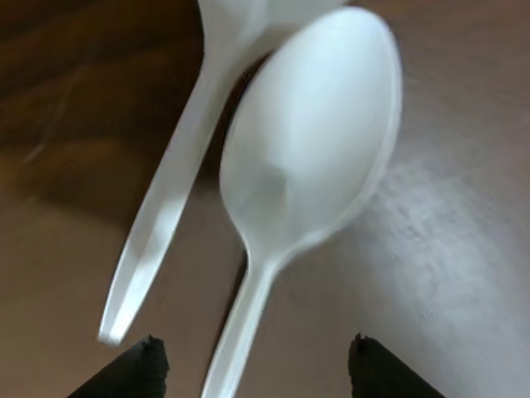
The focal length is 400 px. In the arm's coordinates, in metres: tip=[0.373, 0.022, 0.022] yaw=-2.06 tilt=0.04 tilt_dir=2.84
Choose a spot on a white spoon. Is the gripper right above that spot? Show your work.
White spoon: at (315, 129)
Going straight down, the gripper lands at: (248, 279)
Error right in the image ≈ 0.015 m
Error up in the image ≈ 0.048 m
Image right, in the arm's axes = (cos(yaw), sin(yaw)) = (cos(-2.06), sin(-2.06)) = (-0.470, -0.883)
Image up, in the arm's axes = (-sin(yaw), cos(yaw)) = (0.883, -0.470)
Move = error right × image right + error up × image up = 0.015 × (-0.470, -0.883) + 0.048 × (0.883, -0.470) = (0.035, -0.036) m
Target = tip + move = (0.373, 0.022) + (0.035, -0.036) = (0.408, -0.014) m
Length of the move = √(0.035² + (-0.036)²) = 0.050 m
Lined up (within 0.02 m)? 0.050 ≥ 0.02, so no
